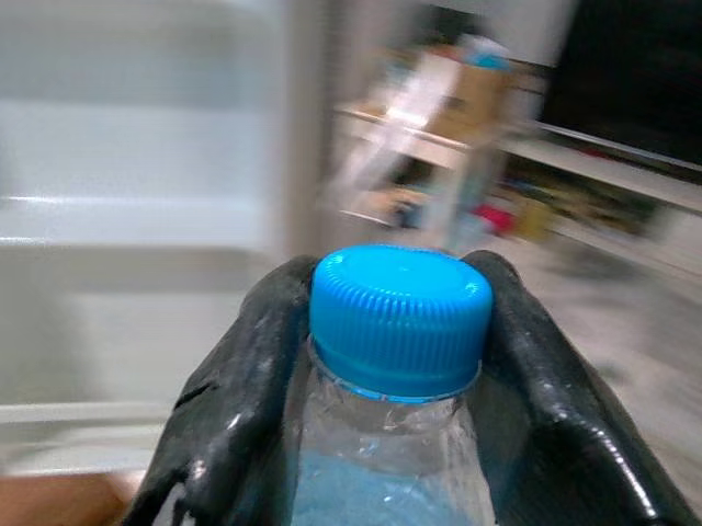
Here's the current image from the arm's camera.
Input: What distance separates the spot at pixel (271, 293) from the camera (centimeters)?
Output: Roughly 7.6cm.
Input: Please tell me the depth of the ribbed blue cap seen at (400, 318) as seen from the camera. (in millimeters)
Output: Roughly 65mm from the viewpoint.
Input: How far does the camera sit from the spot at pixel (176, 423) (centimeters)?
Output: 5.8cm.
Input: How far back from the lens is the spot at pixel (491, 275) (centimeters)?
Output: I'd say 8.2cm.
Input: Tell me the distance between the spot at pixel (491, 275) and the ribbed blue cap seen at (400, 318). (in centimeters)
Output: roughly 2.6cm
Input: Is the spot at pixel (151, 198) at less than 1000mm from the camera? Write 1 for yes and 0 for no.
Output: 1
